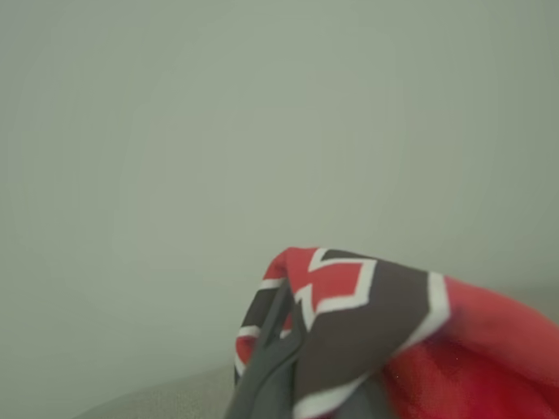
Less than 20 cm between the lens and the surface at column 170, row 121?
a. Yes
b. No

b. No

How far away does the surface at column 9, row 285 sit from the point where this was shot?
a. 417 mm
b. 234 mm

a. 417 mm

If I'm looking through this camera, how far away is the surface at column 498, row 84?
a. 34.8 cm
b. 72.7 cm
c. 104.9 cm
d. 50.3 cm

d. 50.3 cm

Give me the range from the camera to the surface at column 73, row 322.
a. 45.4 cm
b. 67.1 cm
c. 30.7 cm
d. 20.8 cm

a. 45.4 cm

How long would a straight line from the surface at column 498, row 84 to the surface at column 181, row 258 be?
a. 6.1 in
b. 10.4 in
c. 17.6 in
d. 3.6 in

c. 17.6 in

